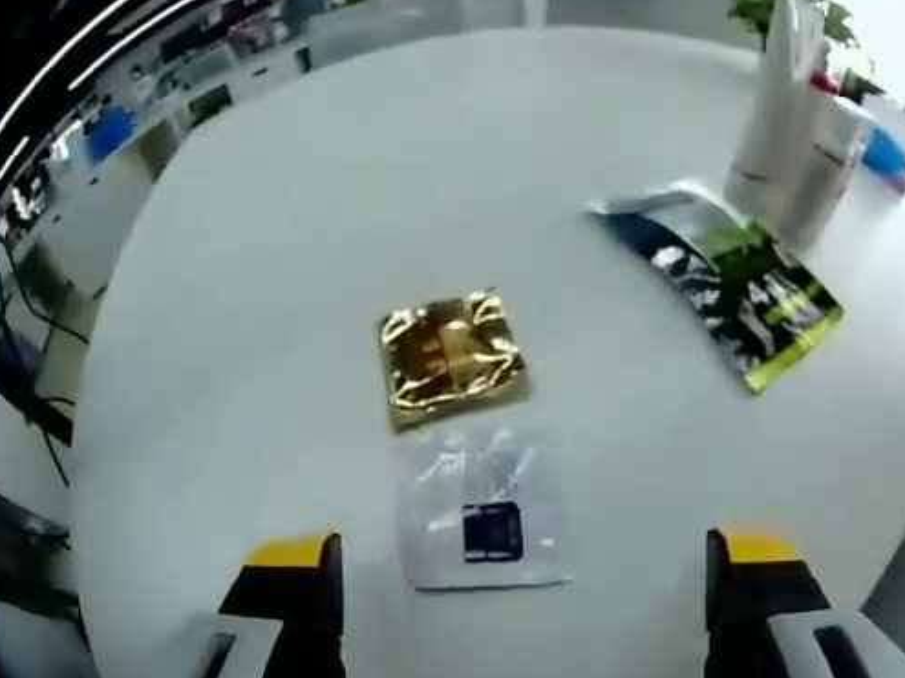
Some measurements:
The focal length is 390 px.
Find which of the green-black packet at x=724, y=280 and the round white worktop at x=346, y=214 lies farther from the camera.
the round white worktop
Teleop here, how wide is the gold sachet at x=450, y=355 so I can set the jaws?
approximately 6.2 cm
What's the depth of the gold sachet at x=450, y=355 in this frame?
approximately 17.8 cm
